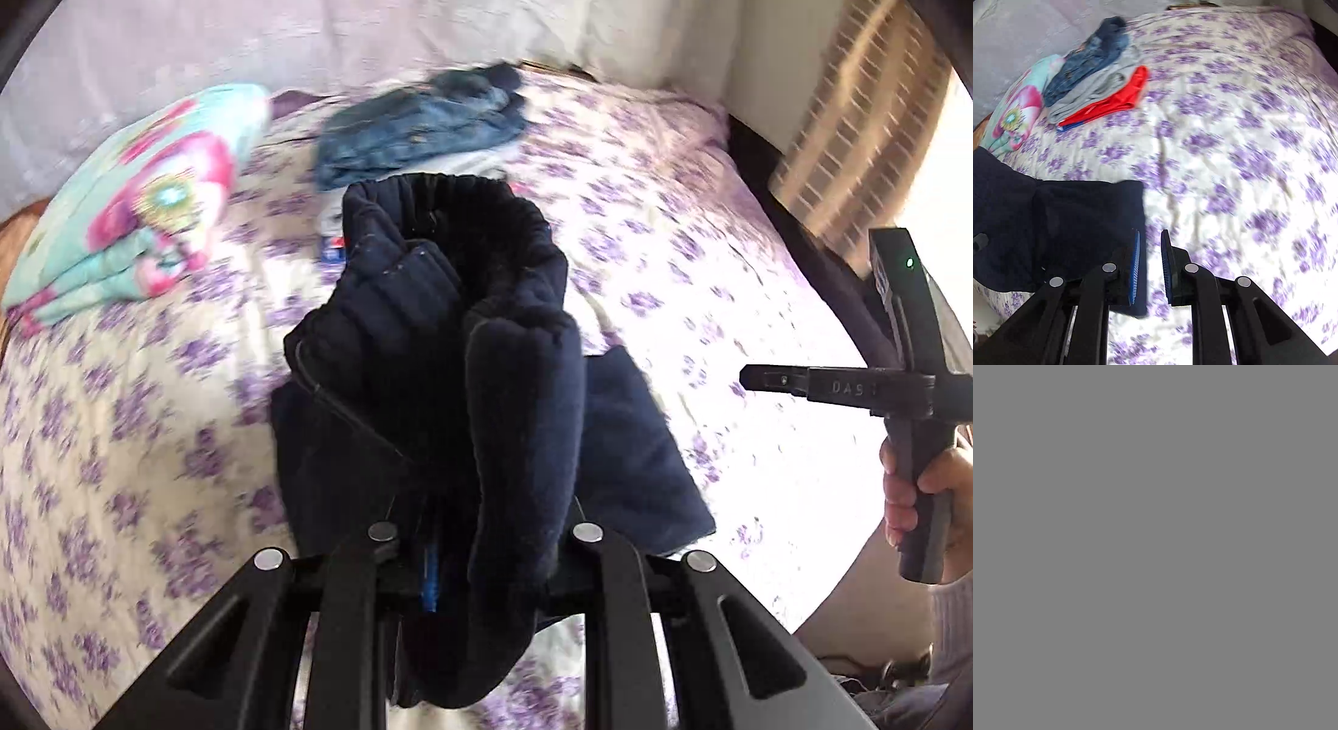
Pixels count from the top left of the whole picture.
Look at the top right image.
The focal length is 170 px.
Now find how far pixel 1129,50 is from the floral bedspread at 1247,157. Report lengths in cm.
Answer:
about 33.4 centimetres
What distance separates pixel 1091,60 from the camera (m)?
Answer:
about 0.261 metres
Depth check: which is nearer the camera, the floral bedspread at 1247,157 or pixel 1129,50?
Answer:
the floral bedspread at 1247,157
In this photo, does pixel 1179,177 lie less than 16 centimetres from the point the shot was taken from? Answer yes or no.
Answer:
no
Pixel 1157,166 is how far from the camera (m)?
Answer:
about 0.270 metres
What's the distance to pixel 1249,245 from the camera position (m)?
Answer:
about 0.187 metres
